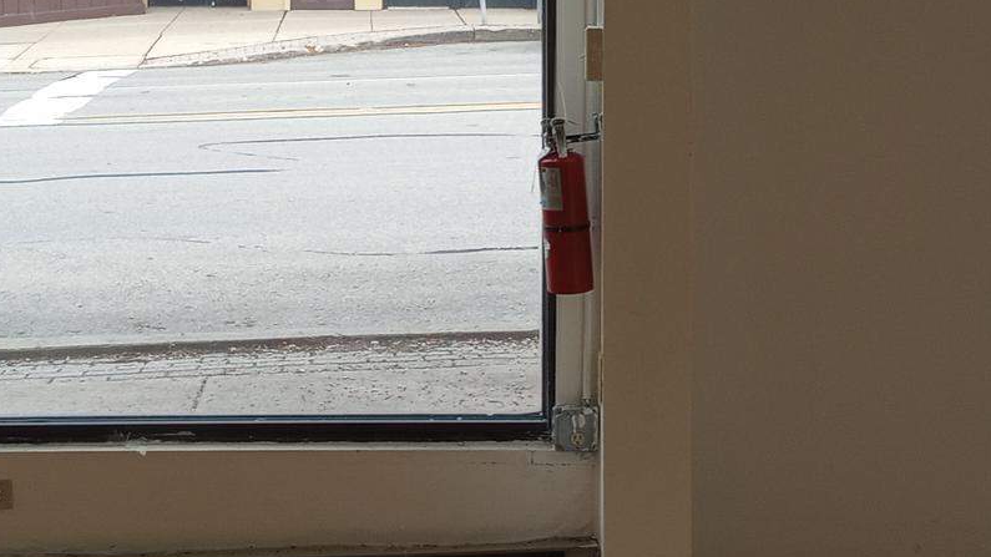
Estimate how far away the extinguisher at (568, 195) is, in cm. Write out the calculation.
Opposite edges: (560, 118), (566, 295)
Actual span ≈ 40.1 cm
Span in pixels = √((566 − 560)² + (295 − 118)²) = 177 px
Focal length ≈ 2060 px
Distance = focal length × actual span / span in pixels = 2060 × 40.1 / 177 = 466.7 cm
